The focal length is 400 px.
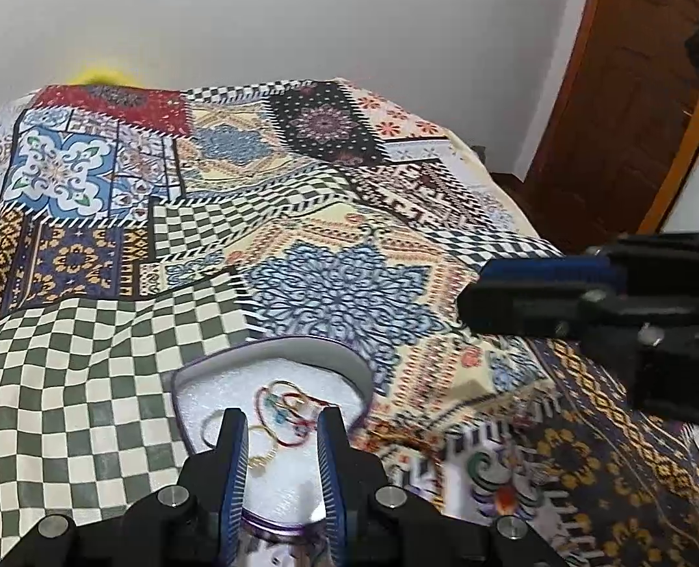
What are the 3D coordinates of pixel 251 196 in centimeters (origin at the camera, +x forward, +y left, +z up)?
(42.6, 10.5, 9.8)

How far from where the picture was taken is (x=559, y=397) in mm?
226

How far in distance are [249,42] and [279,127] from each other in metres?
0.76

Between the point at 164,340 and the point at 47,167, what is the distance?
27.7 cm

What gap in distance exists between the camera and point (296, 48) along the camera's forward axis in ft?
3.95

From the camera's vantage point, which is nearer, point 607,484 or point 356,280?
point 607,484

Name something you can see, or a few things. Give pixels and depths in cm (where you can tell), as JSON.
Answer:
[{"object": "patchwork bedspread", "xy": [77, 370], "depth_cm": 19.4}, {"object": "gold ring", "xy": [262, 459]}]

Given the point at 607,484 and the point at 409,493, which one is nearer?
the point at 409,493

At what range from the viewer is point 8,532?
0.11 metres

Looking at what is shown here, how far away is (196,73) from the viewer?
1.11 meters

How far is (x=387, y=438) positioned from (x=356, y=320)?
0.273 feet

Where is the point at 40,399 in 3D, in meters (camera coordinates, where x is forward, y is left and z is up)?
(0.169, 0.172, -0.063)

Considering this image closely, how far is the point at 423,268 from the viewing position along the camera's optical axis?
29.2 centimetres

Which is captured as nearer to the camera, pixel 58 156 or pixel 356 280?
pixel 356 280

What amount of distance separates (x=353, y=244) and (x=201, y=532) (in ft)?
0.89

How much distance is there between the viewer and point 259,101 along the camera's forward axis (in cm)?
65.2

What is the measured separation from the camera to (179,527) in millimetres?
63

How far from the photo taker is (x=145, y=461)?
0.559 feet
